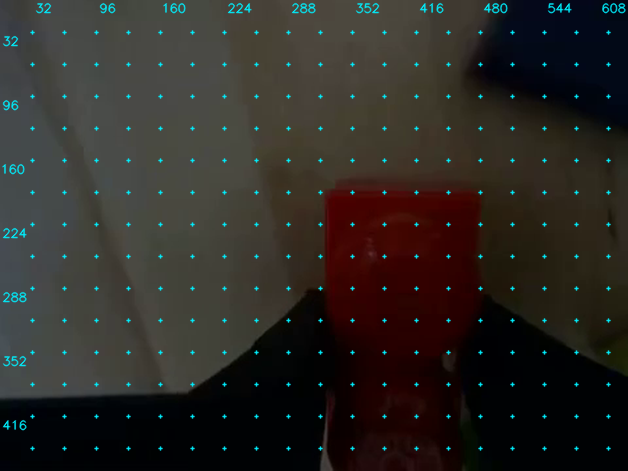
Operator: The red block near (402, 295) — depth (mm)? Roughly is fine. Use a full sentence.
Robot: Judging by eye, the red block near (402, 295) is 72 mm from the camera.
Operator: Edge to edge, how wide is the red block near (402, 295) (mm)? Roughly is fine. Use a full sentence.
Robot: The breadth of the red block near (402, 295) is about 28 mm.
